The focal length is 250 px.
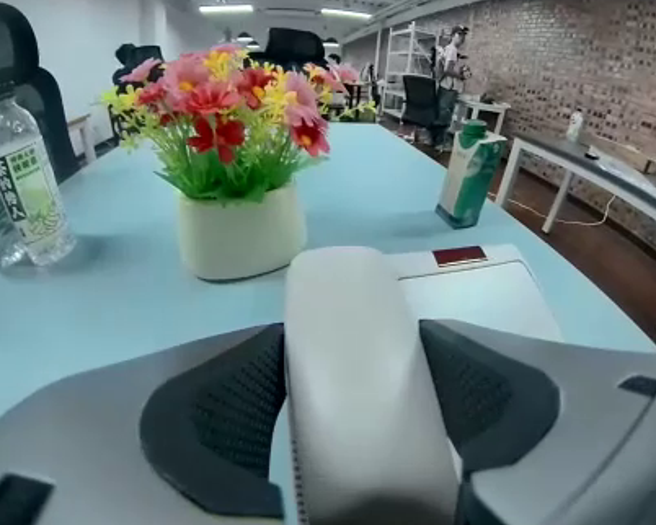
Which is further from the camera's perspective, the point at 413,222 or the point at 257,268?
the point at 413,222

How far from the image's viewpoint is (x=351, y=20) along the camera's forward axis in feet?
11.514

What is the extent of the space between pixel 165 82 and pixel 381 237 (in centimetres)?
23.8

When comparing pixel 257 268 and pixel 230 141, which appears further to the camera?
pixel 257 268

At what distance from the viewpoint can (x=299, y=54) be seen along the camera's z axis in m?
0.929

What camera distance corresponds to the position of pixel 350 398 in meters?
0.084

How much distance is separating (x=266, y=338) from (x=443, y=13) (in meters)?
5.421

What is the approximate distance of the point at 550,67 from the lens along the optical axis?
1.509 meters

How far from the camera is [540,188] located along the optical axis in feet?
6.860

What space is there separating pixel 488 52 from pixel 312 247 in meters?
4.146

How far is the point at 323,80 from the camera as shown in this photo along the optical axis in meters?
0.136

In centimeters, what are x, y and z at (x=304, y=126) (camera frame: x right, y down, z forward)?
(-1.8, -9.0, 14.8)

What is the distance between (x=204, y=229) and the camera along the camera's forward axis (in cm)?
18.8

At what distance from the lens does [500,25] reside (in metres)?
1.809

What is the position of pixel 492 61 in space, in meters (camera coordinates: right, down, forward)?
(2.292, -2.745, 2.210)

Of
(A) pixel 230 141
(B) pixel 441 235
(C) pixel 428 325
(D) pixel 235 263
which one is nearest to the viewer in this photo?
(C) pixel 428 325

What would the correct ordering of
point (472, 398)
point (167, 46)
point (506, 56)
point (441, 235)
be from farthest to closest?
1. point (167, 46)
2. point (506, 56)
3. point (441, 235)
4. point (472, 398)

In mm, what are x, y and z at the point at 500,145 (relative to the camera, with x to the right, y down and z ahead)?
(192, -122, 211)

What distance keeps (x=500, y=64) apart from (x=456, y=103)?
1.042m

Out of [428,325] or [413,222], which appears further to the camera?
[413,222]

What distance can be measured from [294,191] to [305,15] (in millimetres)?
5777

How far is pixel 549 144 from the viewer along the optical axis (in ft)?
2.571

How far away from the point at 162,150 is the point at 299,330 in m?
0.144
